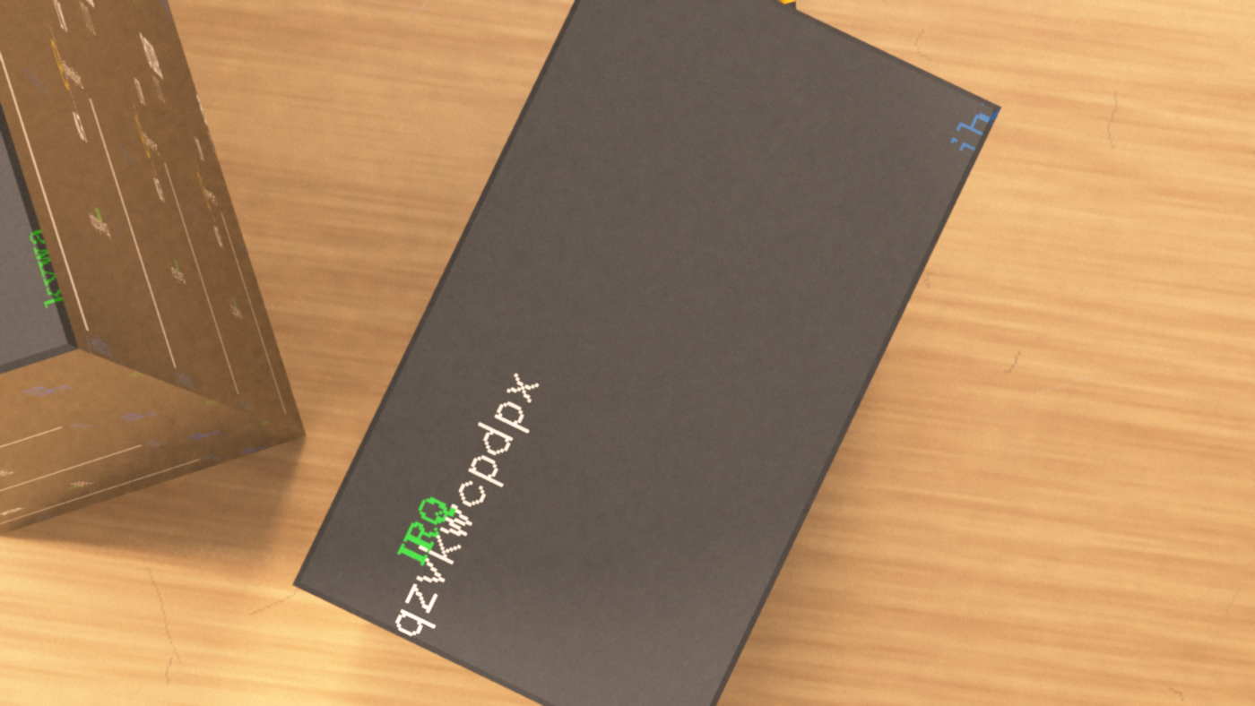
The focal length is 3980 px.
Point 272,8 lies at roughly 698 millimetres from the camera.
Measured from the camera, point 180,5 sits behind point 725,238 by 185 millimetres.
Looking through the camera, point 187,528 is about 693 millimetres away.
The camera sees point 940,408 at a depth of 694 millimetres.
